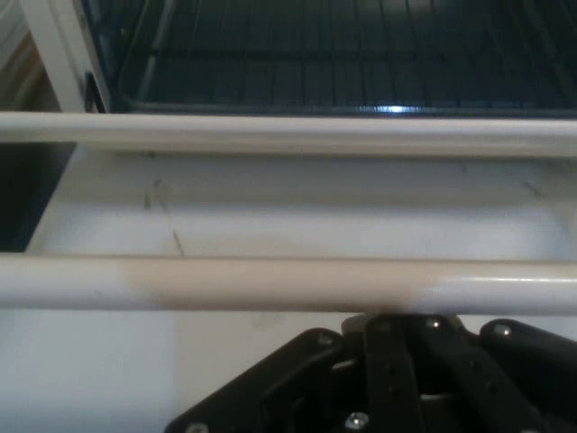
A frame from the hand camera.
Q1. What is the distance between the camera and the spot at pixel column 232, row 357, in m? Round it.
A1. around 0.36m

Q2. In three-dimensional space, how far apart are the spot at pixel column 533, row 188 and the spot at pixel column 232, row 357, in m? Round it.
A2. around 0.29m

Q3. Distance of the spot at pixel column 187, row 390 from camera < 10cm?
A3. no

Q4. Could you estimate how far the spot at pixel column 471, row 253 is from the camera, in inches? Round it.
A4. around 16in

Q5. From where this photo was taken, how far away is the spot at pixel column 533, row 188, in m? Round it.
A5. around 0.46m

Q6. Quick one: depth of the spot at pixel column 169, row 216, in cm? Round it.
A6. around 43cm

